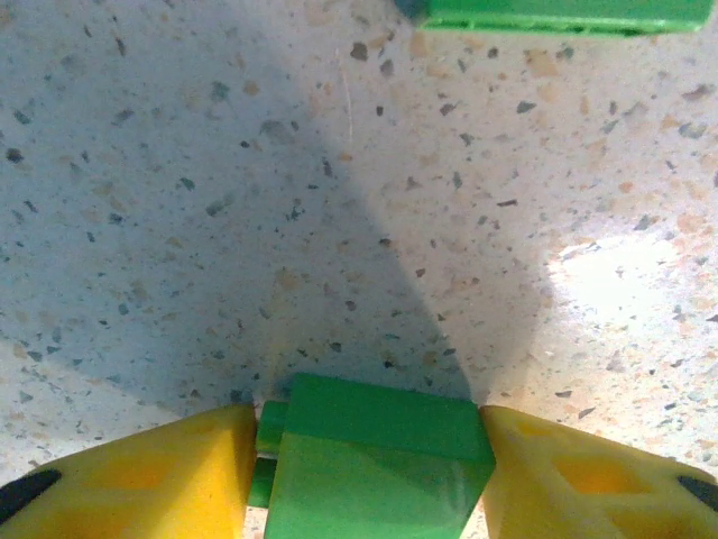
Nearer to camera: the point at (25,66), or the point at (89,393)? The point at (25,66).
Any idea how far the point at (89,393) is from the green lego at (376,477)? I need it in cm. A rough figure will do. 6 cm.
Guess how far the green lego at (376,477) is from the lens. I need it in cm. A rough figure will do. 8 cm.
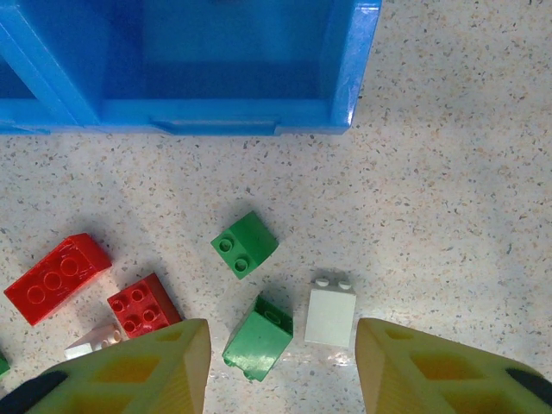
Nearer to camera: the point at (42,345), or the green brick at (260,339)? The green brick at (260,339).
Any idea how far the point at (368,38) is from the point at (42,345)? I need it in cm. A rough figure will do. 31 cm.
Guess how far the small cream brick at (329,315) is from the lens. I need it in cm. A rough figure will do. 23 cm.
